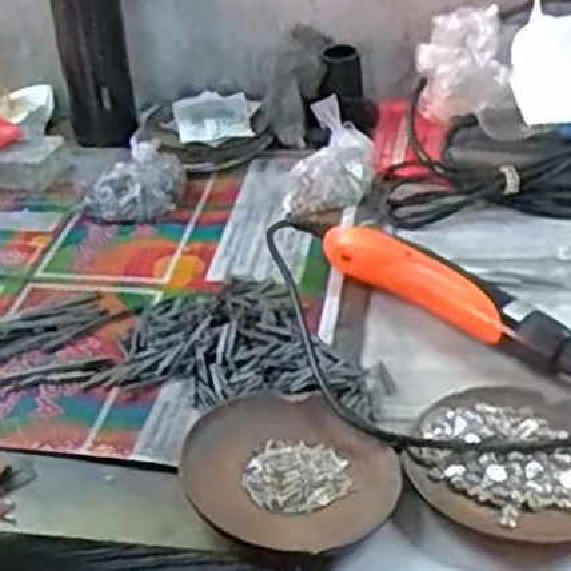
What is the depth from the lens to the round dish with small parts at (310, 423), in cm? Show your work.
Opposite edges: (178, 473), (401, 473)
True size across the line of sight ≈ 12.2 cm
Size in the image = 401 - 178 = 223 px
Focal length ≈ 940 px
Depth = focal length * true size / size in the image = 940 * 12.2 / 223 = 51.4 cm
